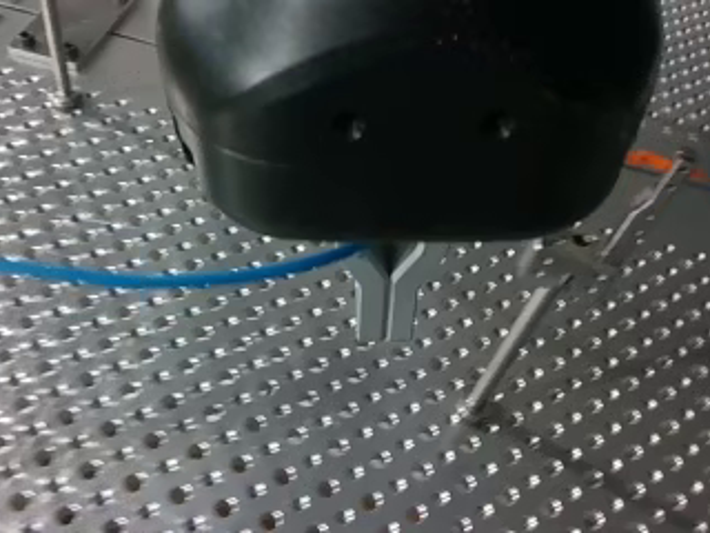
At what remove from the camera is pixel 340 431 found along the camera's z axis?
312mm

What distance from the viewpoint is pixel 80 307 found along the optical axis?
0.334 m

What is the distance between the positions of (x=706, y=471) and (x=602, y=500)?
6.1 cm

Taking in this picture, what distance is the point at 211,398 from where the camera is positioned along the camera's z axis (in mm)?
314

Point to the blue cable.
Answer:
[78, 272]

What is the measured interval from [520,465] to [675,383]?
108mm

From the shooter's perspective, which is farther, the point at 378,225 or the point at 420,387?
the point at 420,387

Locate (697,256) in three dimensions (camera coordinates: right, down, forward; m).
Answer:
(0.215, -0.006, 0.432)

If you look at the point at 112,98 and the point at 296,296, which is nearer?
the point at 296,296

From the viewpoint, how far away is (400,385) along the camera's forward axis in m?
0.334

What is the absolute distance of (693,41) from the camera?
0.603 m

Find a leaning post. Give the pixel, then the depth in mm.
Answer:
[522,332], 276 mm

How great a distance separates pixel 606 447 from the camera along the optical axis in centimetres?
32.9

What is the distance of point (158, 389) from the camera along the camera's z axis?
12.30 inches

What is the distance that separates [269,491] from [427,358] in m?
0.107

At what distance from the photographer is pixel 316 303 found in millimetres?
359

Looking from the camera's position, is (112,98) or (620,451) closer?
(620,451)

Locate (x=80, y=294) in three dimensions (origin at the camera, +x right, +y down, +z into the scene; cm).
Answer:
(-13.9, 1.4, 33.8)

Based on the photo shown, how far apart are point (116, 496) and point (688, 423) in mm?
278
